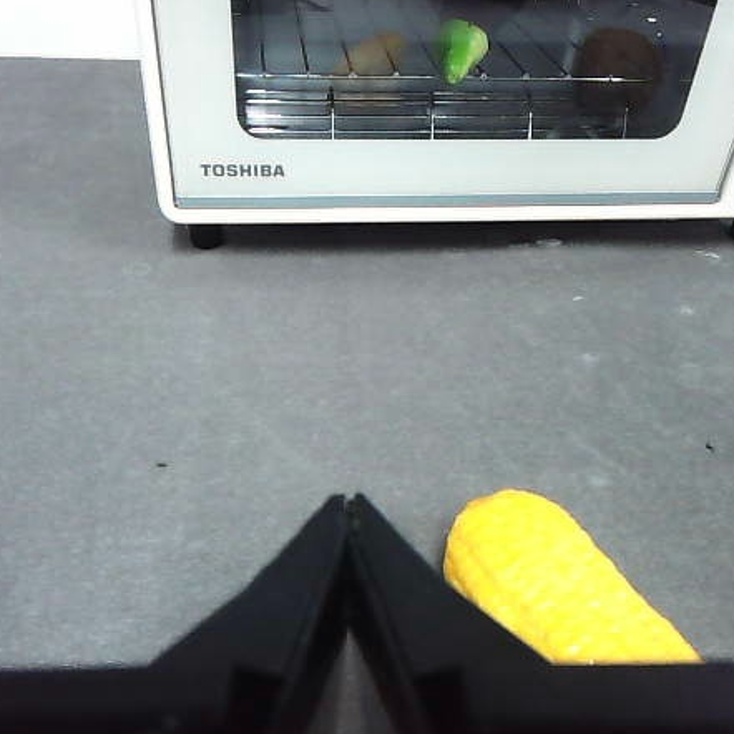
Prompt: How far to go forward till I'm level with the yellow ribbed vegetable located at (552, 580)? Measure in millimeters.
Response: It's 61 millimeters.

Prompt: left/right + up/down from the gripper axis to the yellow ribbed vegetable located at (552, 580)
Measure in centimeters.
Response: Shift 5.3 centimeters right and 5.1 centimeters down.

